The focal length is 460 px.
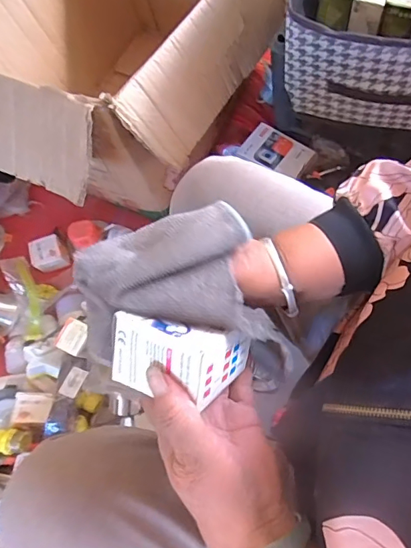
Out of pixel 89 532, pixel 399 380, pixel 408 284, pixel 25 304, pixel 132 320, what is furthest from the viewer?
pixel 25 304

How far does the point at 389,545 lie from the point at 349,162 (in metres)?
0.827

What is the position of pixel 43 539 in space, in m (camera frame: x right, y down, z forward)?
(-0.117, 0.204, 0.379)

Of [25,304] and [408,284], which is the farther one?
[25,304]

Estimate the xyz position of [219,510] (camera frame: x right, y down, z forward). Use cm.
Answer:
(1.2, 14.3, 27.6)

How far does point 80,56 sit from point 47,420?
32.07 inches

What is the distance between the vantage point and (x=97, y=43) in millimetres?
1165

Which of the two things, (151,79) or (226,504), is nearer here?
(226,504)

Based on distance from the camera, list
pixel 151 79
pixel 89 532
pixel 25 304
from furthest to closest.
pixel 25 304 > pixel 151 79 > pixel 89 532

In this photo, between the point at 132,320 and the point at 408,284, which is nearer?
the point at 408,284

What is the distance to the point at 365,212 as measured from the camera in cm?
33.2

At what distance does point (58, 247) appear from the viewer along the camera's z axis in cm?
98.9

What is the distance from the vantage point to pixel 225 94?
0.805m

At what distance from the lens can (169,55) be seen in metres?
0.712

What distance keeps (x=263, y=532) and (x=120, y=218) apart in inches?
32.79

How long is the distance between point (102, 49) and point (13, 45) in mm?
253

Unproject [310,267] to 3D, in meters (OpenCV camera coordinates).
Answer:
(0.081, -0.004, 0.329)

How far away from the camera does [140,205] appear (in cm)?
96.5

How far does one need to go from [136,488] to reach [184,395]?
14.5 cm

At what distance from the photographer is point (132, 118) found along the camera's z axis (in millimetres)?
703

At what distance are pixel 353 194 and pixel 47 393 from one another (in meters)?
0.671

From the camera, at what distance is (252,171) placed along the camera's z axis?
1.511 ft

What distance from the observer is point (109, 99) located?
68.7 centimetres
